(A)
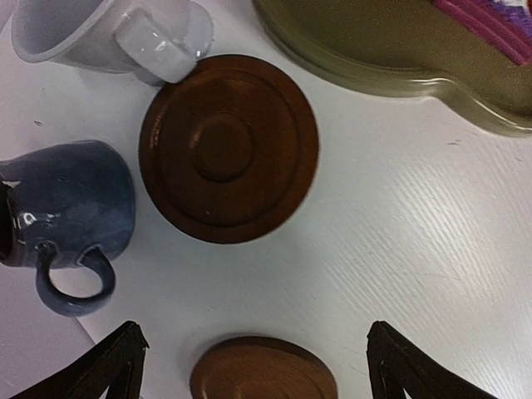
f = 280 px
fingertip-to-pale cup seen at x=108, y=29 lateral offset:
left 52 mm
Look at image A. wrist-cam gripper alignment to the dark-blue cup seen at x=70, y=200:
left 103 mm, then up 28 mm
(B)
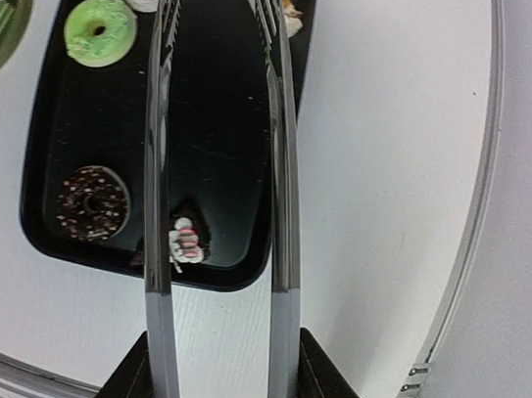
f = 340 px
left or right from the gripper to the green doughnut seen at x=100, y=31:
left
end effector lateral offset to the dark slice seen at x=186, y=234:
left 32 mm
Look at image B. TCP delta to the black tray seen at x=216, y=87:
left 8 mm, then up 25 mm, then forward 252 mm
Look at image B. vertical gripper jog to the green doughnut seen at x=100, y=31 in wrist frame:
up 85 mm
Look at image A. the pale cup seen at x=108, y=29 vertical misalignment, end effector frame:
up 106 mm
